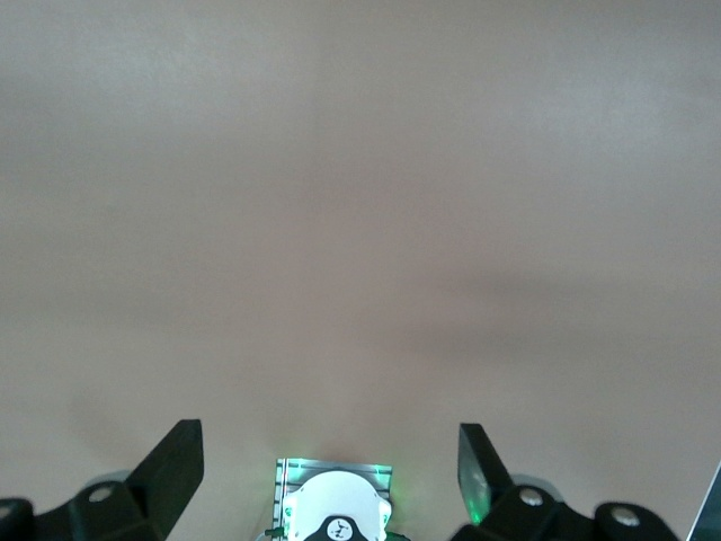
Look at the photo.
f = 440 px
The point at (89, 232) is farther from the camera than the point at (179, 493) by 47.8 centimeters.
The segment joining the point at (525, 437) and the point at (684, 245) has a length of 39.0 centimeters.
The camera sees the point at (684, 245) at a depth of 64.4 centimeters.
